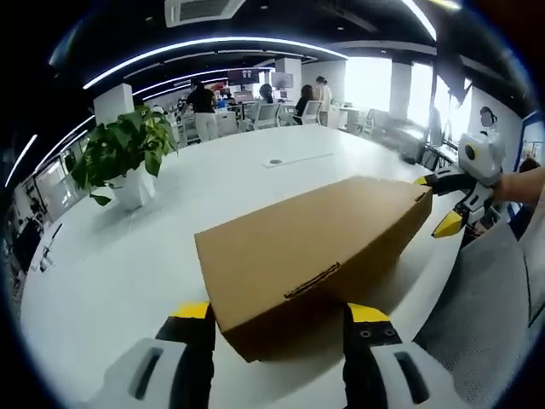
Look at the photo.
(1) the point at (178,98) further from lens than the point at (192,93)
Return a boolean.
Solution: true
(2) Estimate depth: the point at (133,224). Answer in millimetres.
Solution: 367
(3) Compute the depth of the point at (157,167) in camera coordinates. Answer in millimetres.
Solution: 363
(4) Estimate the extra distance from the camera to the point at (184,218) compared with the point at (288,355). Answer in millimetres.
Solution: 203
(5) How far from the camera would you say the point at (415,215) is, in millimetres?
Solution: 156
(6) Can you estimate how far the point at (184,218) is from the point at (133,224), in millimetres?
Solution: 177
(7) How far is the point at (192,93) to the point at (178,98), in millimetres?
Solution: 3917
